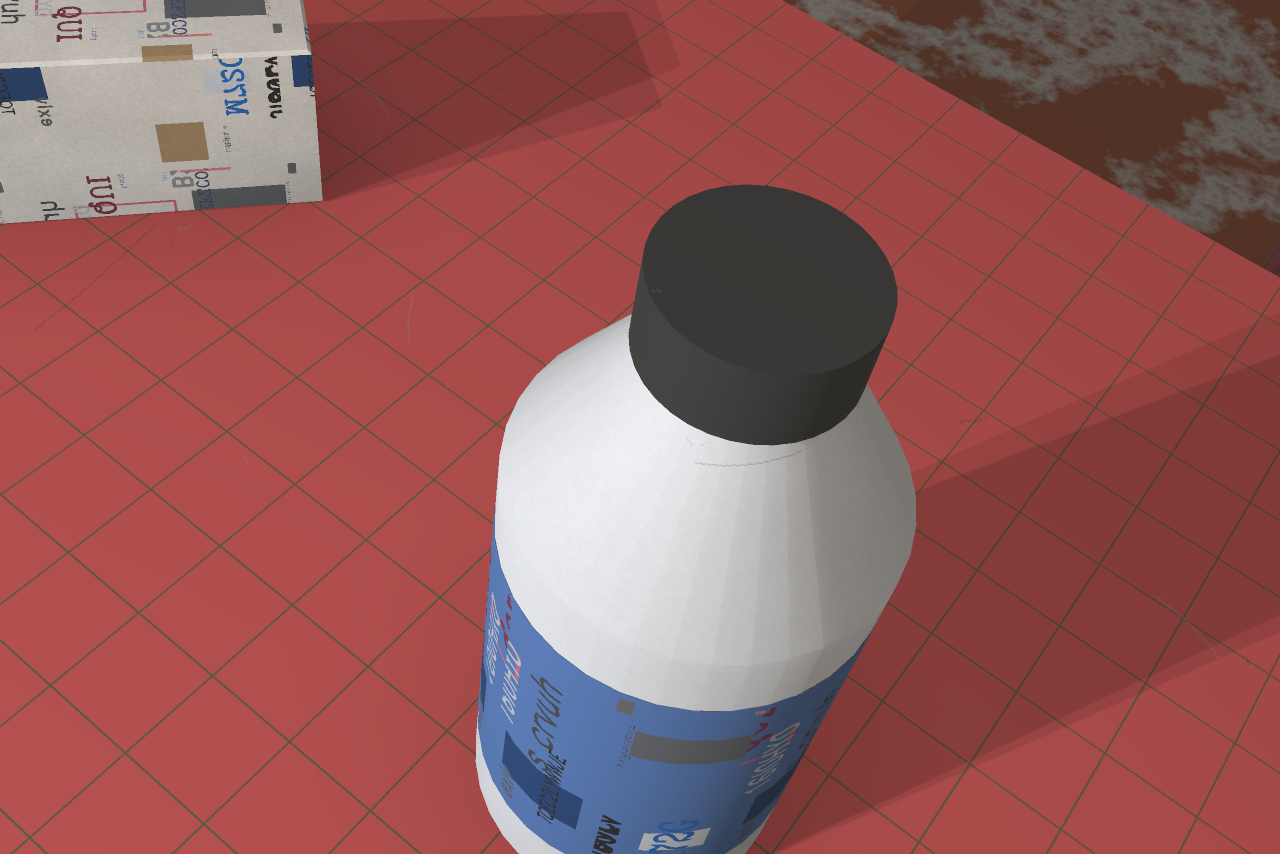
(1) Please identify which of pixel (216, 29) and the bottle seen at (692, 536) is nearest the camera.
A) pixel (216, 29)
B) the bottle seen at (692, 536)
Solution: B
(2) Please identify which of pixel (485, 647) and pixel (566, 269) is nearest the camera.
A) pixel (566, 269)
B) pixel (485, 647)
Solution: B
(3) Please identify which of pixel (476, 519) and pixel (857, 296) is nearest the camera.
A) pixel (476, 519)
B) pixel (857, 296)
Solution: B
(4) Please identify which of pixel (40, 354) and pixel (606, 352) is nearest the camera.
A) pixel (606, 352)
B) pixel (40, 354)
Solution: A
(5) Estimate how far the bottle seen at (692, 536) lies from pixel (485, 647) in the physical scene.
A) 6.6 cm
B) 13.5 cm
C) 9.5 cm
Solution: A
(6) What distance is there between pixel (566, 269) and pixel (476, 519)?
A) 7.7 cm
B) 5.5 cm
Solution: A
